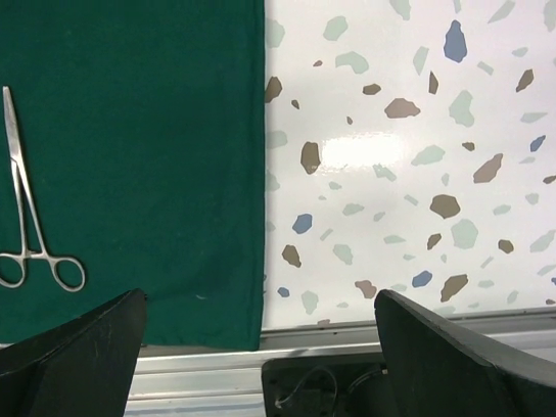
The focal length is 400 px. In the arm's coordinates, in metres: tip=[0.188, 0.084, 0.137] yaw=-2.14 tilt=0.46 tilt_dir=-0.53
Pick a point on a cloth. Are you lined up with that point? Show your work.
Cloth: pixel (138, 96)
Spot straight below the gripper: (265, 201)
Gap right in the picture ≈ -0.076 m
Gap up in the picture ≈ 0.064 m
Picture right, in the arm's axes = (cos(yaw), sin(yaw)) = (cos(-2.14), sin(-2.14)) = (-0.539, -0.842)
Picture up, in the arm's axes = (-sin(yaw), cos(yaw)) = (0.842, -0.539)
Move = gap right * picture right + gap up * picture up = -0.076 * (-0.539, -0.842) + 0.064 * (0.842, -0.539) = (0.095, 0.029) m
New position = tip + move = (0.188, 0.084) + (0.095, 0.029) = (0.283, 0.113) m
Length of the move = sqrt(0.095^2 + 0.029^2) = 0.099 m
Lined up (within 0.02 m)? 0.099 >= 0.02, so no
